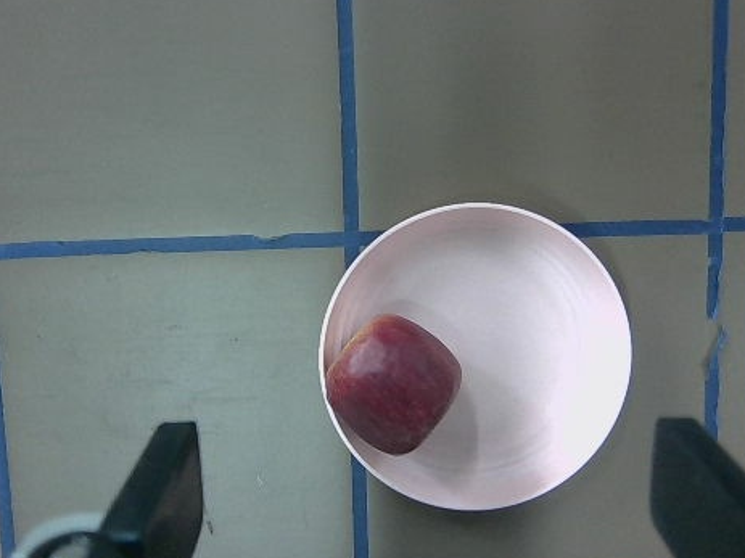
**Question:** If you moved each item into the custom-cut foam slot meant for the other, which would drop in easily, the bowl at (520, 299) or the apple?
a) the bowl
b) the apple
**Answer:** b

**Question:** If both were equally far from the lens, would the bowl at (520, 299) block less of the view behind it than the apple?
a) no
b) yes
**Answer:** a

